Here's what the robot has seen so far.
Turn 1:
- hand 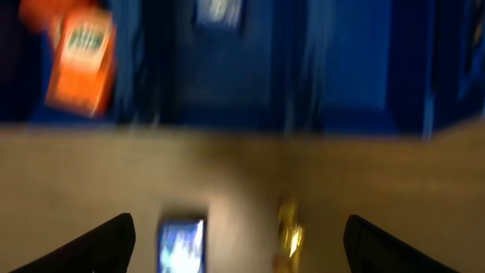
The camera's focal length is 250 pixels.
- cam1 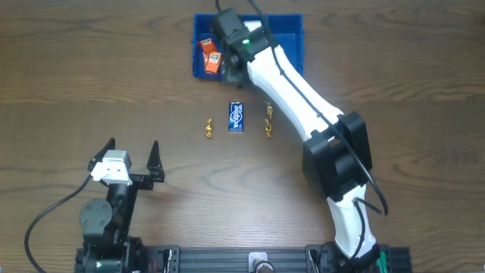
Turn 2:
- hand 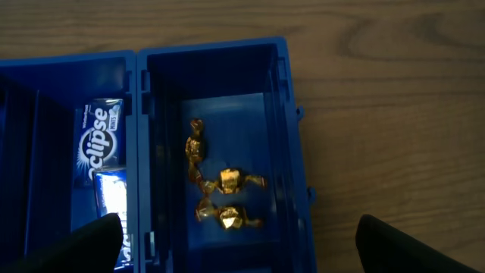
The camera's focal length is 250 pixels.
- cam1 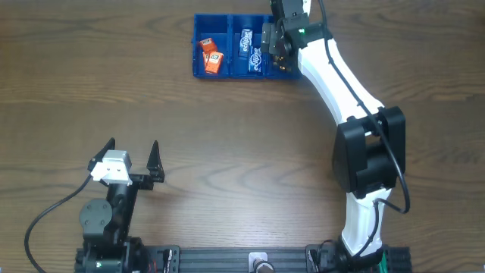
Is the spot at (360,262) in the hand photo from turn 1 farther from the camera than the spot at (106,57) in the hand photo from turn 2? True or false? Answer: False
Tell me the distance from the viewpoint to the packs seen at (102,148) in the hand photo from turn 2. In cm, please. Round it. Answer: 20 centimetres
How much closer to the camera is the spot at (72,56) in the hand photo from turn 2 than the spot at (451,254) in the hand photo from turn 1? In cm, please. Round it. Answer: 7 centimetres
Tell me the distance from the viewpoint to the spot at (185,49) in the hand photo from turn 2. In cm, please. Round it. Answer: 16 centimetres
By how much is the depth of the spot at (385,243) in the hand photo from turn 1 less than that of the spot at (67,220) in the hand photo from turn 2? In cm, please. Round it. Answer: 13 centimetres
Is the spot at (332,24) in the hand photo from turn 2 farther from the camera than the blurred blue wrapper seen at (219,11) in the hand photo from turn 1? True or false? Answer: True
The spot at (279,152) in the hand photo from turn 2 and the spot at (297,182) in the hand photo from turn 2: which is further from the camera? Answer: The spot at (279,152) in the hand photo from turn 2
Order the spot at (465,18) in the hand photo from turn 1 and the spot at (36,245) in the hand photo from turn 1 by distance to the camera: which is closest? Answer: The spot at (465,18) in the hand photo from turn 1
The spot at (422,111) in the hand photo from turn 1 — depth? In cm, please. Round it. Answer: 17 centimetres
